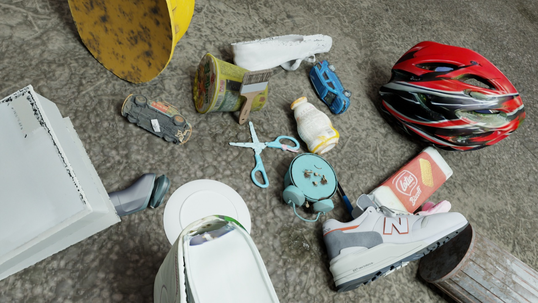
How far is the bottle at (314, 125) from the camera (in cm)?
71.6
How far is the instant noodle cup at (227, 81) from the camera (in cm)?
67.2
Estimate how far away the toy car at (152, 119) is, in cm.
61.4
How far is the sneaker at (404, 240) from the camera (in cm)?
62.6
